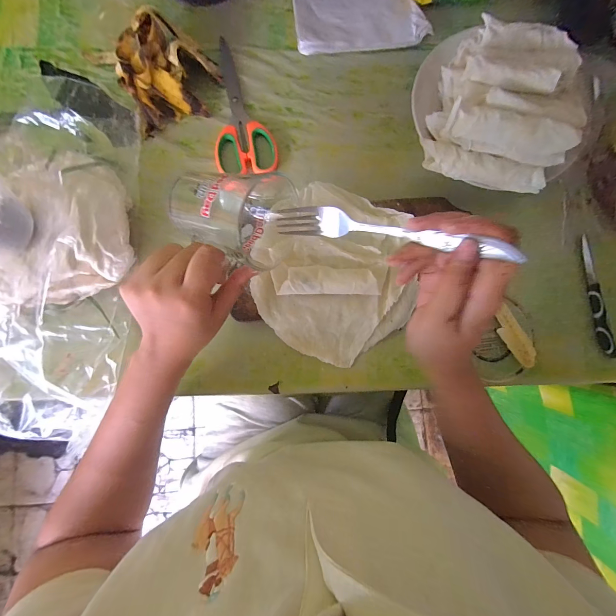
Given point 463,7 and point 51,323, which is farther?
point 463,7

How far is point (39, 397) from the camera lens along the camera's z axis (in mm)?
332

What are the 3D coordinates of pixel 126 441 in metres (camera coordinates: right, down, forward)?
(-0.165, 0.121, 0.274)

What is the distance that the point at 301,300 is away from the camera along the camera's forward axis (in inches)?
13.40

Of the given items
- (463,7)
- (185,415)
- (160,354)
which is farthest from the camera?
(185,415)

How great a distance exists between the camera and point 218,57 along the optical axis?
1.285ft

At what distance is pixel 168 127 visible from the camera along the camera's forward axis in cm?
38.0

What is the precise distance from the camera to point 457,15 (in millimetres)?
407

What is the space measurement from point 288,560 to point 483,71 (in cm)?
47.9

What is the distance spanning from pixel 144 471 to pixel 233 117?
41.8cm

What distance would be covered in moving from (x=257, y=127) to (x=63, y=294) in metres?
0.303

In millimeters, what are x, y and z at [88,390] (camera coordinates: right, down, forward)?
(-244, 91, 334)

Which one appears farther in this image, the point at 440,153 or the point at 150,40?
the point at 150,40

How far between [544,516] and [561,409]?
0.820 feet

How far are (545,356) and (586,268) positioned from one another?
12.0cm

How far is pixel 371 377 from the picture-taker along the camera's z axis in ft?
1.137

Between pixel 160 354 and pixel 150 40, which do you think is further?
pixel 150 40

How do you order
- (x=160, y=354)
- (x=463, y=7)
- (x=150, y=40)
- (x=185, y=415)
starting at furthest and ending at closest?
1. (x=185, y=415)
2. (x=463, y=7)
3. (x=150, y=40)
4. (x=160, y=354)

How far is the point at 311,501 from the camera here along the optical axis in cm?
23.0

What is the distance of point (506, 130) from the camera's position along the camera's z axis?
0.303 m

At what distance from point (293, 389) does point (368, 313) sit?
0.124 m

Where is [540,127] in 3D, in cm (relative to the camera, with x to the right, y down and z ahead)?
(23.3, -18.1, 29.3)

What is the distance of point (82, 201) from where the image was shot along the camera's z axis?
325 mm
